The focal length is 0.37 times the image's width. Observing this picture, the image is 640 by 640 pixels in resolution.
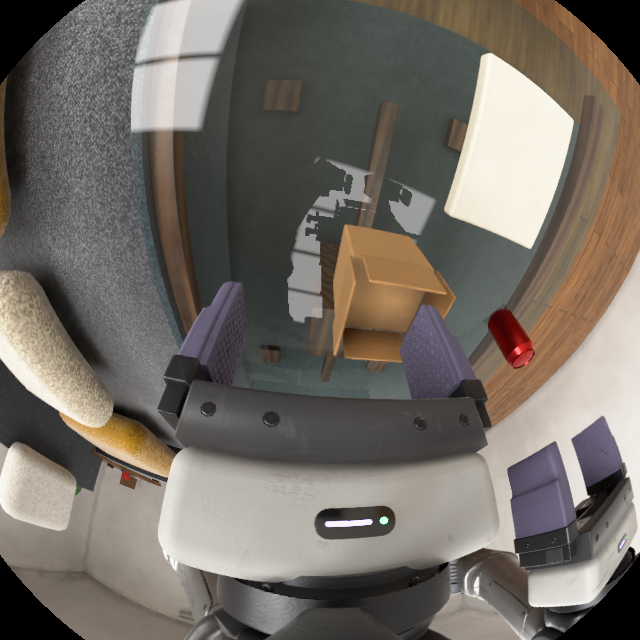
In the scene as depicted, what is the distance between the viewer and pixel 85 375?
0.454m

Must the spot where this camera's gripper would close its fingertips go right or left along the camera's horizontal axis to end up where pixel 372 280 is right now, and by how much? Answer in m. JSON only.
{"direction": "right", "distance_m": 0.039}

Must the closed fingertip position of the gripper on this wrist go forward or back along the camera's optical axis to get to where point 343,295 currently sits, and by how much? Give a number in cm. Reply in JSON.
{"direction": "forward", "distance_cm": 11.2}

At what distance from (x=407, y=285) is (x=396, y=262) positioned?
0.042 metres

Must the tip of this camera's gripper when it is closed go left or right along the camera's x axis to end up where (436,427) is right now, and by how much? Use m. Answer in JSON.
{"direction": "right", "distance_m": 0.029}

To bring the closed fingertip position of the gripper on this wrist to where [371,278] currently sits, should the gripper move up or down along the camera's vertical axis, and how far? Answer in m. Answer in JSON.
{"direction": "up", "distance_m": 0.035}

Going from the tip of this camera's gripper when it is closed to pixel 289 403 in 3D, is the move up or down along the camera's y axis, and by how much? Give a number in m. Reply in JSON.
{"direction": "down", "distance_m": 0.023}

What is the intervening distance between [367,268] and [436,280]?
0.243 ft

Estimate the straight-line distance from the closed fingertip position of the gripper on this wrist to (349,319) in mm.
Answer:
166

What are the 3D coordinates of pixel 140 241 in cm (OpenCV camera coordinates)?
(-33.6, -14.7, 34.3)

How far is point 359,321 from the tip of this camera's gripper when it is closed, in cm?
17.0

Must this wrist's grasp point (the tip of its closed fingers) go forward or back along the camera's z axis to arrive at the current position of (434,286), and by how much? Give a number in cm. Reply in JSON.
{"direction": "forward", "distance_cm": 7.7}

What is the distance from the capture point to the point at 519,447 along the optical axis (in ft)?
5.688

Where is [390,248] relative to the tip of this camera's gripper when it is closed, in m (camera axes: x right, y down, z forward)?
(0.077, -0.084, 0.135)

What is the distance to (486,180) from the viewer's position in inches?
8.87

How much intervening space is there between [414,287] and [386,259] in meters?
0.049

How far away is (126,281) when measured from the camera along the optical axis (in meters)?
0.401

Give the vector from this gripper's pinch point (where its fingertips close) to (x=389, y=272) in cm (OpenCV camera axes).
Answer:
(5.9, -4.4, 8.2)

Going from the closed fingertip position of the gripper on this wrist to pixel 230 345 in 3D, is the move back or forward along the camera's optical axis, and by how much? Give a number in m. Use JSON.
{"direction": "back", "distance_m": 0.027}

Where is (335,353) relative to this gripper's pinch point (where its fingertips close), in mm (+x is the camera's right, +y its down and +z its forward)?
(11, 37, 130)
